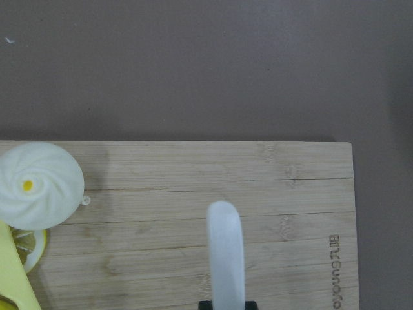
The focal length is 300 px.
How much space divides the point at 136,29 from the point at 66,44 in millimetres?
60

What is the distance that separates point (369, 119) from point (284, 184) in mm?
123

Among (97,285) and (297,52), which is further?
(297,52)

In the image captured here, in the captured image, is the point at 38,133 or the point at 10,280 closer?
the point at 10,280

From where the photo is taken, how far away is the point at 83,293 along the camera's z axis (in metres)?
0.223

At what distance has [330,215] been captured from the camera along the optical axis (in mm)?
271

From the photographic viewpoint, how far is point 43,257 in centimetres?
21.9

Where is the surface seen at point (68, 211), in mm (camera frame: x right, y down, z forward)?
(-94, 37, 203)

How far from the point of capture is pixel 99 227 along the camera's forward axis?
22.8 centimetres

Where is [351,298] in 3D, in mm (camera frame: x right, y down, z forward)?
(130, 127, 268)

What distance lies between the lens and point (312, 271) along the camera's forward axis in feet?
0.862

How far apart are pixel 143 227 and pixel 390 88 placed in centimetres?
28.4

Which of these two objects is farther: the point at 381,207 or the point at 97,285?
the point at 381,207

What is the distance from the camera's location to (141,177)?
238mm

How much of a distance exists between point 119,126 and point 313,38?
206 mm

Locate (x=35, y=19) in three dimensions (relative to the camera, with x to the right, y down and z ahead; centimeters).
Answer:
(-14.0, -11.2, 24.4)

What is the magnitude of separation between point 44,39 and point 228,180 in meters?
0.191

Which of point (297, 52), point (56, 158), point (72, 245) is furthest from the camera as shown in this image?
point (297, 52)

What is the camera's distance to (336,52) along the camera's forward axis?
30.2 cm

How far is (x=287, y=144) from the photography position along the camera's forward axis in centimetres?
26.7

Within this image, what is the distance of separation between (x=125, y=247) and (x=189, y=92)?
0.141 meters

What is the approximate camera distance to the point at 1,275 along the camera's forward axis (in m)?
0.204

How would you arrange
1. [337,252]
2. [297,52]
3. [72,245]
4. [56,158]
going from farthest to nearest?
1. [297,52]
2. [337,252]
3. [72,245]
4. [56,158]
